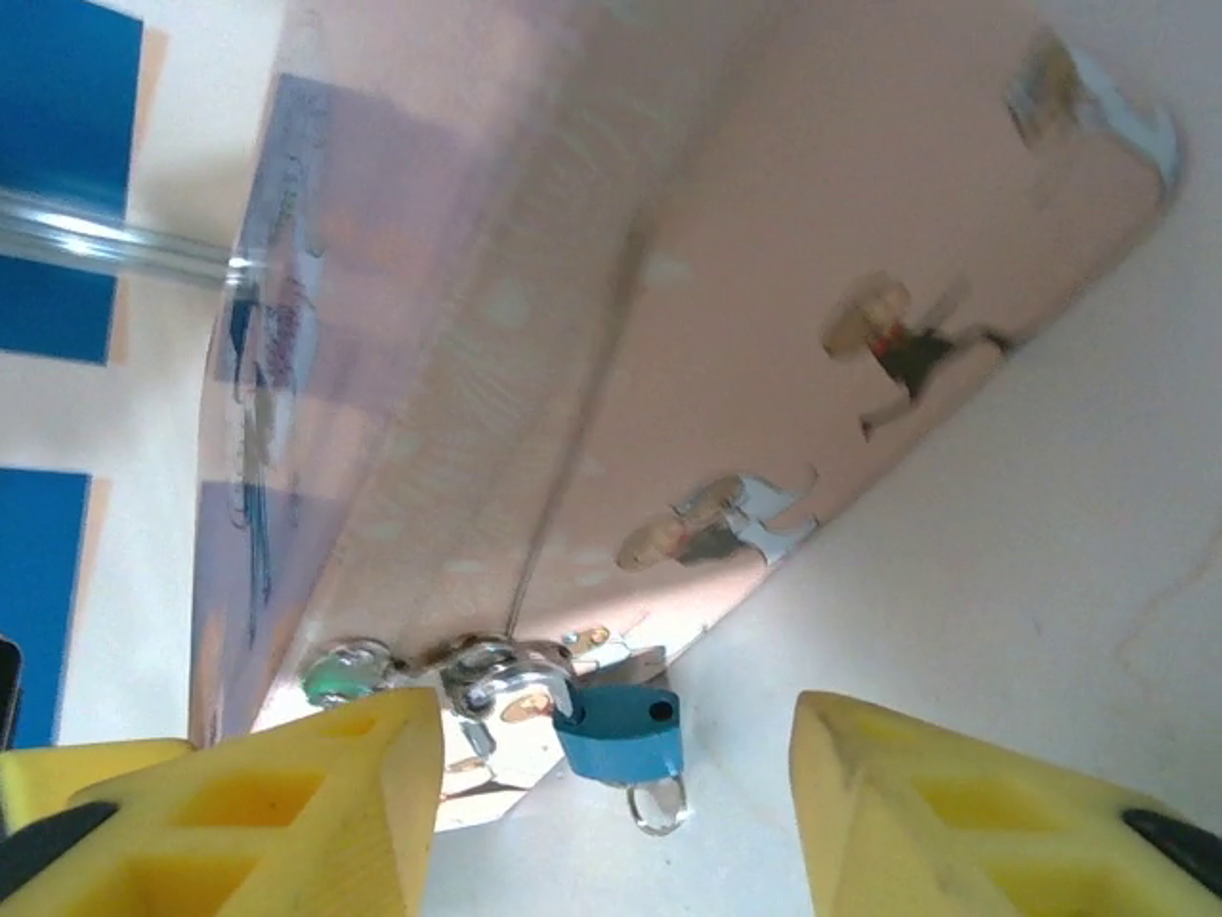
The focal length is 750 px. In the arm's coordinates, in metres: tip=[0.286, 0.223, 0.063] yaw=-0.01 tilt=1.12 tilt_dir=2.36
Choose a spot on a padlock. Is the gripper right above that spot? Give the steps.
Padlock: at (617, 732)
Spot straight below the gripper: (889, 702)
Gap right in the picture ≈ -0.040 m
Gap up in the picture ≈ -0.007 m
Picture right, in the arm's axes = (cos(yaw), sin(yaw)) = (cos(-0.01), sin(-0.01)) = (1.000, -0.010)
Picture up, in the arm's axes = (-sin(yaw), cos(yaw)) = (0.010, 1.000)
Move = gap right × picture right + gap up × picture up = -0.040 × (1.000, -0.010) + (-0.007) × (0.010, 1.000) = (-0.040, -0.007) m
New position = tip + move = (0.286, 0.223) + (-0.040, -0.007) = (0.246, 0.216) m
Length of the move = √((-0.040)² + (-0.007)²) = 0.041 m
Lined up (within 0.02 m)? 0.041 ≥ 0.02, so no
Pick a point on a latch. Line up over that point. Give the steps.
Latch: at (501, 684)
Spot straight below the gripper: (889, 702)
Gap right in the picture ≈ -0.038 m
Gap up in the picture ≈ 0.002 m
Picture right, in the arm's axes = (cos(yaw), sin(yaw)) = (cos(-0.01), sin(-0.01)) = (1.000, -0.010)
Picture up, in the arm's axes = (-sin(yaw), cos(yaw)) = (0.010, 1.000)
Move = gap right × picture right + gap up × picture up = -0.038 × (1.000, -0.010) + 0.002 × (0.010, 1.000) = (-0.038, 0.002) m
New position = tip + move = (0.286, 0.223) + (-0.038, 0.002) = (0.248, 0.225) m
Length of the move = √((-0.038)² + 0.002²) = 0.038 m
Lined up already (within 0.02 m)? 0.038 ≥ 0.02, so no
